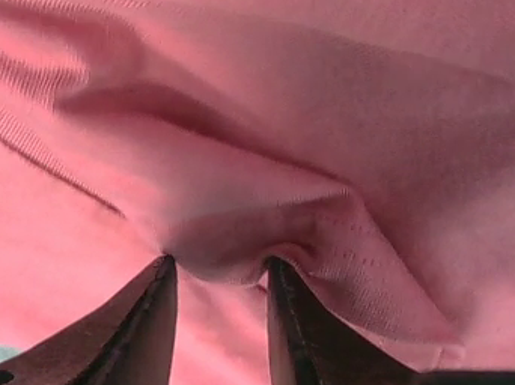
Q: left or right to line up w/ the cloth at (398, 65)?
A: right
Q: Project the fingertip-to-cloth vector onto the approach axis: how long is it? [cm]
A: 0.7
